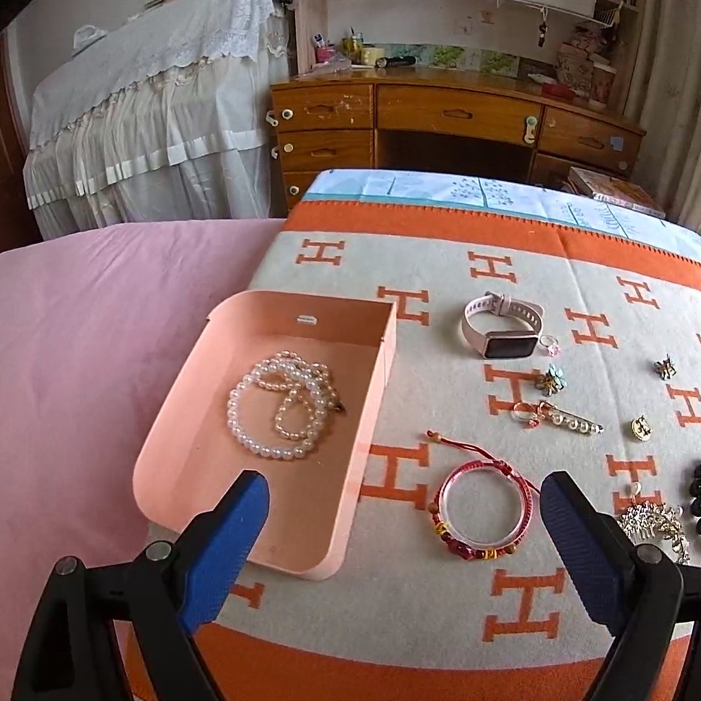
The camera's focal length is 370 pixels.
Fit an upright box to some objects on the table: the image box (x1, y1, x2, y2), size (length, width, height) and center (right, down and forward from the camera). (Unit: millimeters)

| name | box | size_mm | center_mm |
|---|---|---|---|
| pink smartwatch | [461, 292, 544, 359] | [65, 61, 23] | [119, -20, 273] |

